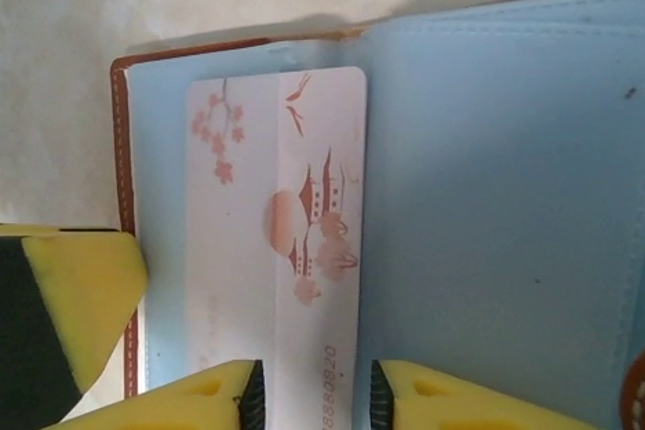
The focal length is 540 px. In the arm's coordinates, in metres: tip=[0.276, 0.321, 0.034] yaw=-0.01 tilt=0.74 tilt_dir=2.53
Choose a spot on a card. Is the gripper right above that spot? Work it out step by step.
Card: at (287, 206)
Going straight down, the gripper lands at: (363, 361)
Error right in the picture ≈ -0.015 m
Error up in the picture ≈ 0.030 m
Picture right, in the arm's axes = (cos(yaw), sin(yaw)) = (cos(-0.01), sin(-0.01)) = (1.000, -0.010)
Picture up, in the arm's axes = (-sin(yaw), cos(yaw)) = (0.010, 1.000)
Move = error right · picture right + error up · picture up = -0.015 · (1.000, -0.010) + 0.030 · (0.010, 1.000) = (-0.015, 0.030) m
Target = tip + move = (0.276, 0.321) + (-0.015, 0.030) = (0.261, 0.351) m
Distance to move = √((-0.015)² + 0.030²) = 0.034 m
Lined up (within 0.02 m)? 0.034 ≥ 0.02, so no
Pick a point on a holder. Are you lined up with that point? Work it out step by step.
Holder: at (509, 190)
Going straight down, the gripper lands at: (363, 361)
Error right in the picture ≈ 0.028 m
Error up in the picture ≈ 0.034 m
Picture right, in the arm's axes = (cos(yaw), sin(yaw)) = (cos(-0.01), sin(-0.01)) = (1.000, -0.010)
Picture up, in the arm's axes = (-sin(yaw), cos(yaw)) = (0.010, 1.000)
Move = error right · picture right + error up · picture up = 0.028 · (1.000, -0.010) + 0.034 · (0.010, 1.000) = (0.028, 0.034) m
Target = tip + move = (0.276, 0.321) + (0.028, 0.034) = (0.304, 0.355) m
Distance to move = √(0.028² + 0.034²) = 0.044 m
Lined up (within 0.02 m)? 0.044 ≥ 0.02, so no
